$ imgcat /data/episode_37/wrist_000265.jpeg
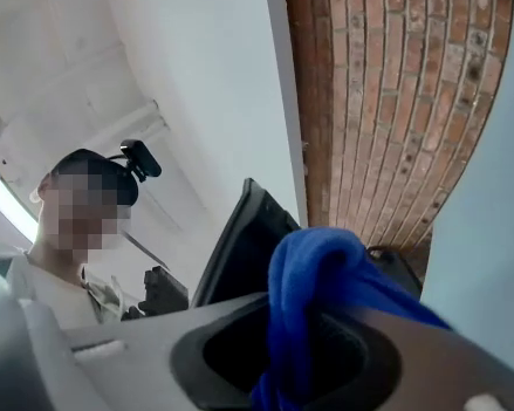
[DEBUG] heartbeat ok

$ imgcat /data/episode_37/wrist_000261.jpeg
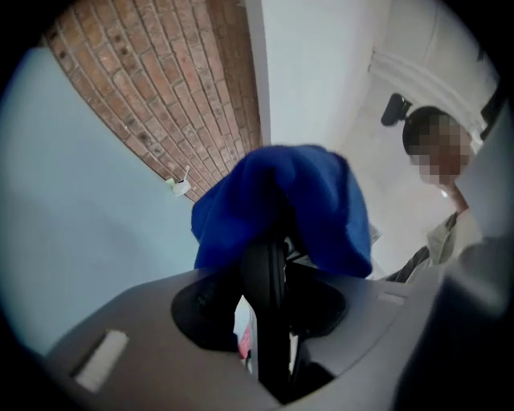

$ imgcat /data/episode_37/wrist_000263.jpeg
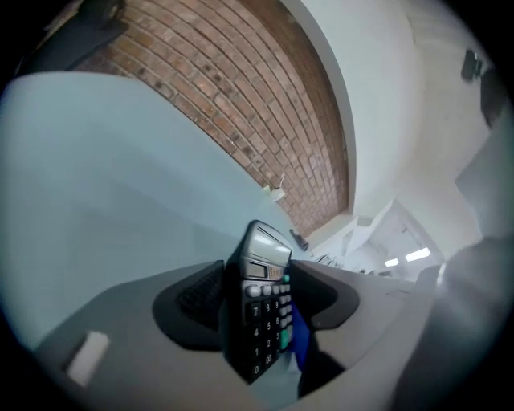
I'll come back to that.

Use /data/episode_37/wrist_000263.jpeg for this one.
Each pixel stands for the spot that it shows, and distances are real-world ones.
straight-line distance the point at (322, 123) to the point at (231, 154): 23.0 inches
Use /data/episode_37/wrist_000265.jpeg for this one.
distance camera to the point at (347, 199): 34.1 inches
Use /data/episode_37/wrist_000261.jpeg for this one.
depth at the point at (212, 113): 20.1 inches
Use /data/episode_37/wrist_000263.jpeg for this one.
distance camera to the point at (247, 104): 18.1 inches
